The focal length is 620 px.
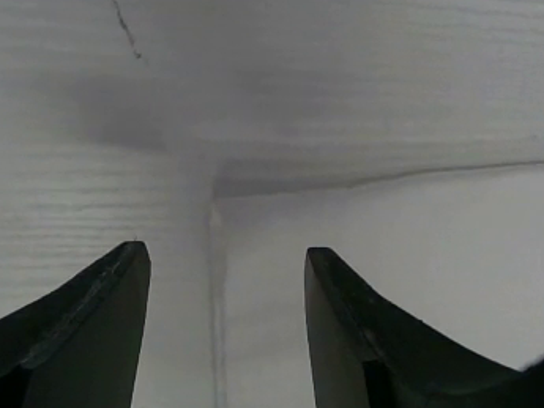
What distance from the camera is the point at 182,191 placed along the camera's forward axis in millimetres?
177

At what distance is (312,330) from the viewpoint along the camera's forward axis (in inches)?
5.38

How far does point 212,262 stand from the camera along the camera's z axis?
0.625 ft

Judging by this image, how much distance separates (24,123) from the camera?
6.32 inches

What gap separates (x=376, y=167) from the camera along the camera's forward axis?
183 mm

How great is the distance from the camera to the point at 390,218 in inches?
7.59

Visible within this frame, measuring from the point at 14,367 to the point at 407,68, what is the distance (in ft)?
0.429

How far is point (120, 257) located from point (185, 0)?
0.218 ft

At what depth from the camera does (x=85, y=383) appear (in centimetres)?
9.7

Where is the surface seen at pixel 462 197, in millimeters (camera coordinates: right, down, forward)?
(59, -2, 193)

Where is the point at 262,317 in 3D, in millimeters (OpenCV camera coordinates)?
(-3, 37, 203)

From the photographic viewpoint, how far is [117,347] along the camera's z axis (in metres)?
0.119

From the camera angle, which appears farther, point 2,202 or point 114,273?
point 2,202

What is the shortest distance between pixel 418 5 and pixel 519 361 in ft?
0.459

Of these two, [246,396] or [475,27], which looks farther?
[246,396]

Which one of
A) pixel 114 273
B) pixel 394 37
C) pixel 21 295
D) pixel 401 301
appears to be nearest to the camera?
pixel 114 273

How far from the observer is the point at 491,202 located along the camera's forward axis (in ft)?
0.640

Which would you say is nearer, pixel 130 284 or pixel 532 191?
pixel 130 284

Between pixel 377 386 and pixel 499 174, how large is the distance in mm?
136

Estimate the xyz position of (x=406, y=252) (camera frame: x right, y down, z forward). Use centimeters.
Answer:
(4.3, 1.6, 20.0)

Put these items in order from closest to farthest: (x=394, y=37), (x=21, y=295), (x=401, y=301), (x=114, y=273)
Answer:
(x=114, y=273) < (x=394, y=37) < (x=21, y=295) < (x=401, y=301)

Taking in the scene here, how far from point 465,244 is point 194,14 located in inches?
4.43

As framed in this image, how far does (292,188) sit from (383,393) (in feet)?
0.389
